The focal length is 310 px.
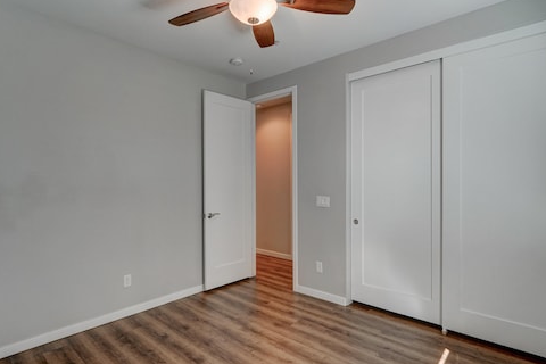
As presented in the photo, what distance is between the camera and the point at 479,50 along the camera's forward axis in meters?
2.46

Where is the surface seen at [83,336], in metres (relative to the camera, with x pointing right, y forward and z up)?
(-1.59, 2.59, -1.29)

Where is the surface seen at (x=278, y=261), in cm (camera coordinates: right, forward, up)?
(8, 508, -128)

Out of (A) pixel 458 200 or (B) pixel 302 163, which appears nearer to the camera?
(A) pixel 458 200

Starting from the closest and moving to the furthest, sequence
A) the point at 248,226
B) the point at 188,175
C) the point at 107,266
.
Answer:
the point at 107,266 < the point at 188,175 < the point at 248,226

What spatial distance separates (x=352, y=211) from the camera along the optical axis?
323 cm

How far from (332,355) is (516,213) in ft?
5.61

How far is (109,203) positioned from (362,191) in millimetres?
2417

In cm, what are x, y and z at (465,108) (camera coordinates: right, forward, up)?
(154, 253, 59)

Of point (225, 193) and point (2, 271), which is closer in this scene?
point (2, 271)

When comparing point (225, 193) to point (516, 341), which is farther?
point (225, 193)

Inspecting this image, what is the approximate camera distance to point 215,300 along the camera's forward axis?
11.0 feet

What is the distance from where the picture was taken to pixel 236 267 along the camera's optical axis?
3.94 meters

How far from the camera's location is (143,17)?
2.50 m

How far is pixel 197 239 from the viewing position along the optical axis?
3579mm

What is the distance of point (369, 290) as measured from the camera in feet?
10.3

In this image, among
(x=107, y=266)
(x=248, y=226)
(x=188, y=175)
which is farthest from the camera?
(x=248, y=226)

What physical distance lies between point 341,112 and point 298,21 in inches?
40.8

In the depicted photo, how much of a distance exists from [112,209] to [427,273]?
2887 millimetres

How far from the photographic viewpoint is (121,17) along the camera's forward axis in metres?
2.49

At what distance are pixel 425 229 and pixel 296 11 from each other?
2110 mm

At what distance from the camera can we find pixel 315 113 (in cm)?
347

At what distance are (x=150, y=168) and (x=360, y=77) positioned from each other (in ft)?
7.53
